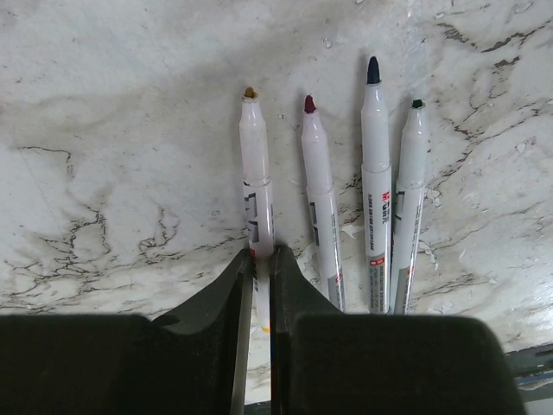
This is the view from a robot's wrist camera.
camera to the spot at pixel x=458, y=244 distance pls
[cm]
About 15.5 centimeters
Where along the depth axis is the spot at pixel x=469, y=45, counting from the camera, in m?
About 0.094 meters
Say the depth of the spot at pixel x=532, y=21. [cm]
About 9.1 centimeters
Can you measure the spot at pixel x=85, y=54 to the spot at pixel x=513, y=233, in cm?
About 17.8 centimeters
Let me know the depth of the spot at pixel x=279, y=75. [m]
About 0.097 meters
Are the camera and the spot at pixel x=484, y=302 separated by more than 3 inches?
Yes
